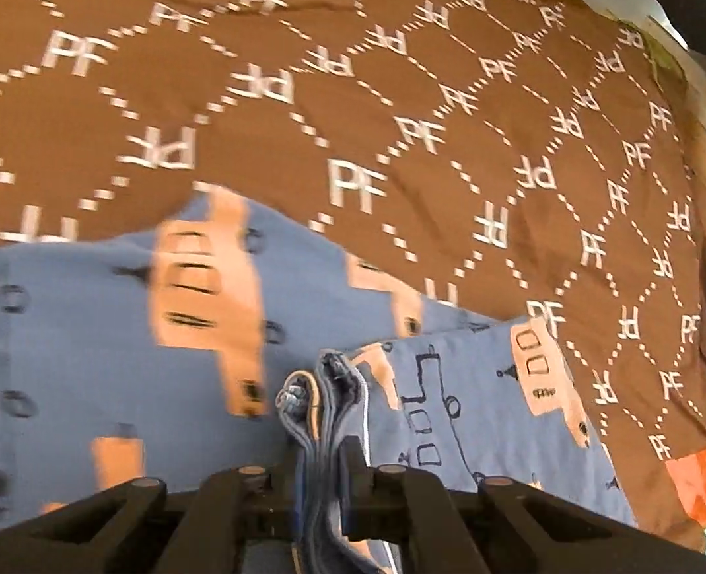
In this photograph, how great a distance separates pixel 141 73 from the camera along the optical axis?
0.214 metres

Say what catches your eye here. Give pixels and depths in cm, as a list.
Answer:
- brown bedspread [249,90]: 24.1 cm
- blue pants [65,372]: 13.6 cm

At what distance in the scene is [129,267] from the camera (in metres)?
0.159

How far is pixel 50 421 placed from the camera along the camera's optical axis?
0.414 feet

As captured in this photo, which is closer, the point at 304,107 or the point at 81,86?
the point at 81,86

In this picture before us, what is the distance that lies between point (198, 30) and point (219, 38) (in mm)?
14

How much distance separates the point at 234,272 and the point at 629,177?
1.213ft

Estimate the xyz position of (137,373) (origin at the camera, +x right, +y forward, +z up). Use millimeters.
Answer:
(-71, 152, -28)

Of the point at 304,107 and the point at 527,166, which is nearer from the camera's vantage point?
the point at 304,107

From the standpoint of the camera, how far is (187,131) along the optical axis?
0.700 ft

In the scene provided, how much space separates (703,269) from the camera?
0.420 meters

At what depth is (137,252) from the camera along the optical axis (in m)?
0.162

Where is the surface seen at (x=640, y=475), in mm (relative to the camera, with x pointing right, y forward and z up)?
(189, 264, -117)

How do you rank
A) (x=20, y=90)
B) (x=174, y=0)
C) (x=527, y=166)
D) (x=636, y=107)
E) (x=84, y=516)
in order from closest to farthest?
(x=84, y=516) → (x=20, y=90) → (x=174, y=0) → (x=527, y=166) → (x=636, y=107)

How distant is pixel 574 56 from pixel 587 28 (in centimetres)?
5.4

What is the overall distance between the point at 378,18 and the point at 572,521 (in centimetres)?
36.8

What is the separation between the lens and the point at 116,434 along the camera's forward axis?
138 mm

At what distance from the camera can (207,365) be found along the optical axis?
6.58 inches
